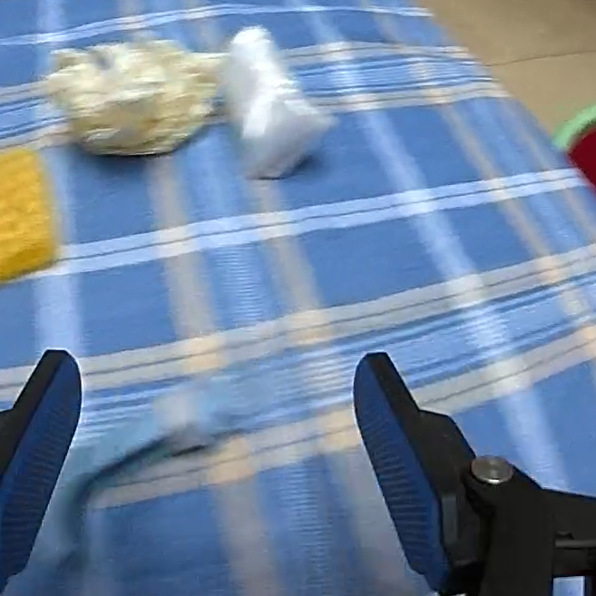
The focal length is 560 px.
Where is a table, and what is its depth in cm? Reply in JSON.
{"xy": [322, 254], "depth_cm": 21.0}
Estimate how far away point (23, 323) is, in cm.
18.3
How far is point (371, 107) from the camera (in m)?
0.269
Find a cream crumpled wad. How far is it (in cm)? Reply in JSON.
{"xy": [131, 100], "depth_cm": 20.4}
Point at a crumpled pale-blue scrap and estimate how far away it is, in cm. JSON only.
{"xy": [181, 431], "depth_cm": 15.0}
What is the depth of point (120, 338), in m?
0.183
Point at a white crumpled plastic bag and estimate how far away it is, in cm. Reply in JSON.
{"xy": [272, 109], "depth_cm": 22.0}
